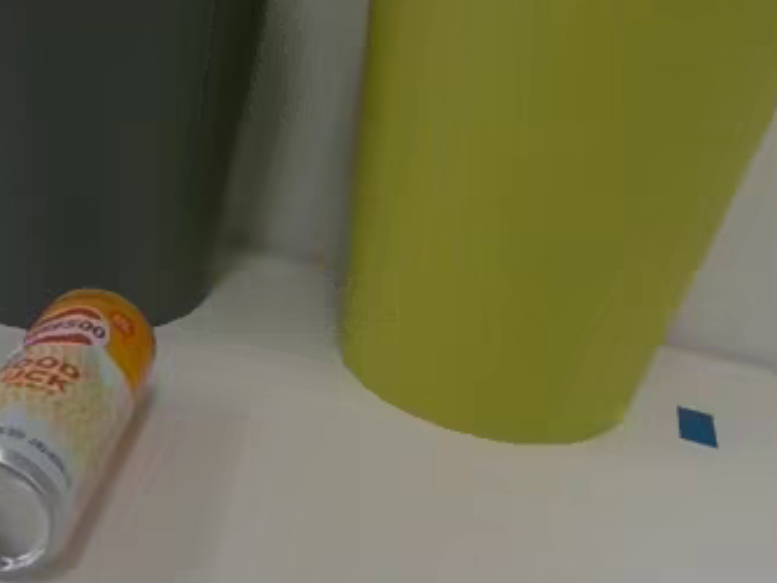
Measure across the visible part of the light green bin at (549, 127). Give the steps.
Actual span ≈ 16.2 cm
Opposite edges: (361, 134), (736, 185)
Apparent span = √((736 − 361)² + (185 − 134)²) = 378 px
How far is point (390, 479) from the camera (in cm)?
39.3
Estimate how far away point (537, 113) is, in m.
0.35
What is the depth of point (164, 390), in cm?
43.0
